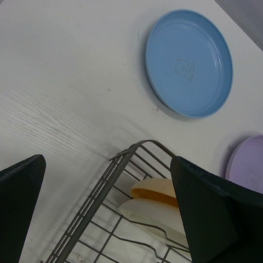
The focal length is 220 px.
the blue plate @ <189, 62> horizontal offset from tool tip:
146 mm right
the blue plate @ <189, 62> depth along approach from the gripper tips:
287 mm
